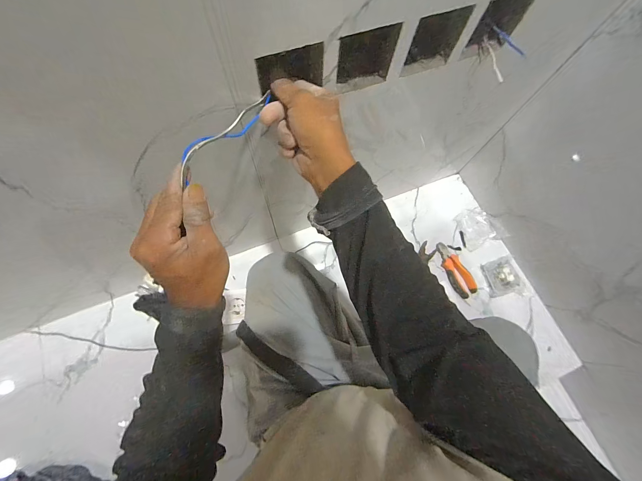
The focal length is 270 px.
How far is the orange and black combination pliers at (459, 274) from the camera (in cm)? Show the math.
Opposite edges: (437, 244), (470, 295)
Real span parallel to the image plane ≈ 16.3 cm
Span in pixels = √((470 − 437)² + (295 − 244)²) = 61 px
Depth = focal length × real span ÷ span in pixels = 270 × 16.3 ÷ 61 = 72.1 cm
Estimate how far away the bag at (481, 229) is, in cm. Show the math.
Opposite edges: (461, 247), (502, 230)
Real span parallel to the image plane ≈ 12.3 cm
Span in pixels = √((502 − 461)² + (247 − 230)²) = 44 px
Depth = focal length × real span ÷ span in pixels = 270 × 12.3 ÷ 44 = 75.5 cm
